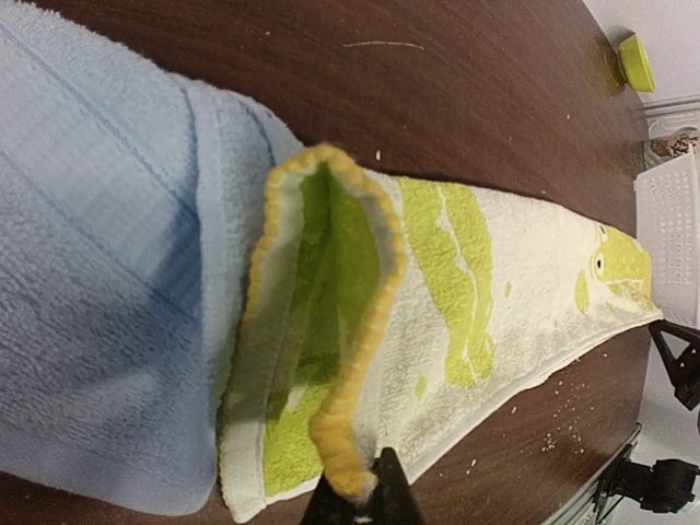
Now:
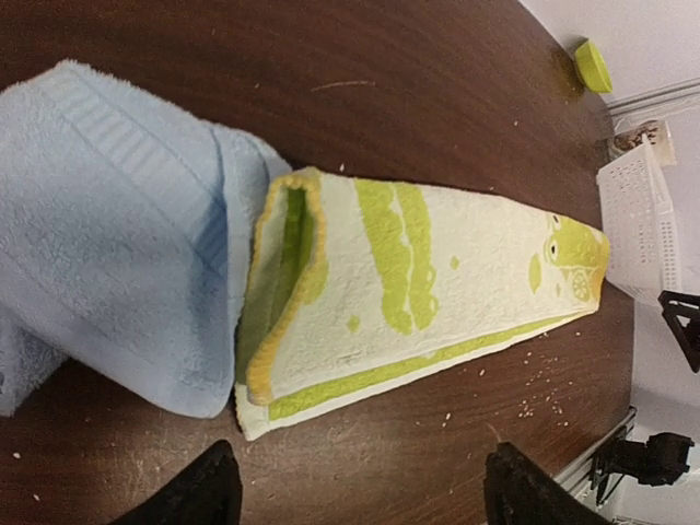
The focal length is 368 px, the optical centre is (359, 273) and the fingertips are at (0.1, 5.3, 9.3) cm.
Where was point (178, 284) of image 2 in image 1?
[127, 344]
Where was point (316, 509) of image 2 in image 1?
out of view
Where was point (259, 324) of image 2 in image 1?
[255, 392]
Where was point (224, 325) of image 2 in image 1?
[203, 397]
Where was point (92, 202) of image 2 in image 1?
out of view
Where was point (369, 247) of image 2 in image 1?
[421, 277]
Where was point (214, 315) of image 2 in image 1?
[188, 378]
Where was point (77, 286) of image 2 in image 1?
out of view
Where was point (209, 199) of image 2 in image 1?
[172, 209]
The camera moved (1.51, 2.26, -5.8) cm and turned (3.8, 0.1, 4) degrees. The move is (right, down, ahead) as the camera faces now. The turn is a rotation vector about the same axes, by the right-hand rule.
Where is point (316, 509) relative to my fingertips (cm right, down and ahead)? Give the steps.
Match in image 1: out of view, so can't triangulate
Estimated depth ≈ 18.8 cm
Right of the camera ≈ -2.6 cm
Down from the camera ≈ 14.1 cm
Offset = (right, down, depth) − fingertips = (-2.6, 14.1, 18.8) − (0.1, 5.3, 9.3) = (-2.7, 8.8, 9.5) cm
Would closing now pinch that exact spot? no
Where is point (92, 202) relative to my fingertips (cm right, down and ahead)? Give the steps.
Match in image 1: out of view, so can't triangulate
Estimated depth ≈ 10.0 cm
Right of the camera ≈ -8.9 cm
Down from the camera ≈ -2.4 cm
Offset = (right, down, depth) − fingertips = (-8.9, -2.4, 10.0) − (0.1, 5.3, 9.3) = (-9.0, -7.7, 0.7) cm
Would closing now pinch that exact spot? no
